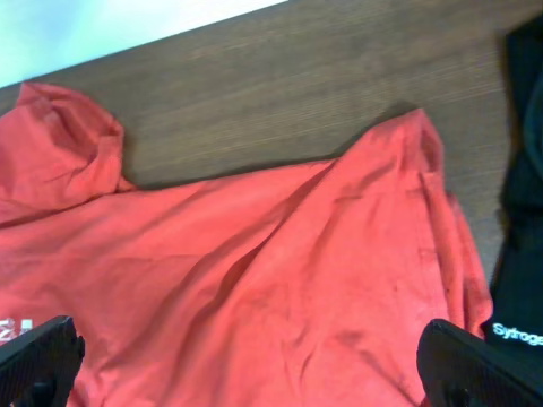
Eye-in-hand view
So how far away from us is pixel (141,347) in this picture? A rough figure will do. 39 centimeters
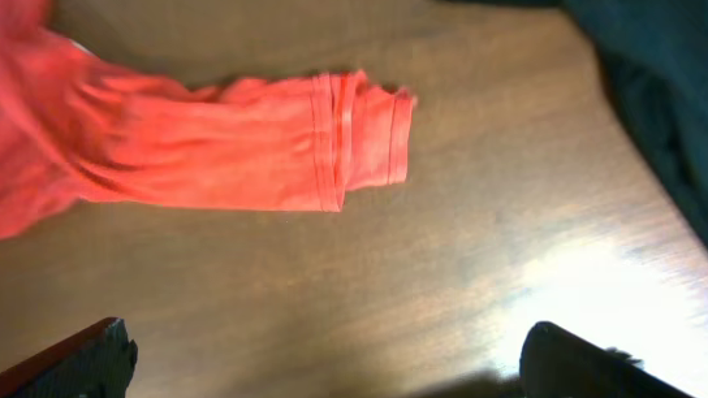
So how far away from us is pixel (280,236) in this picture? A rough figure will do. 37 centimeters
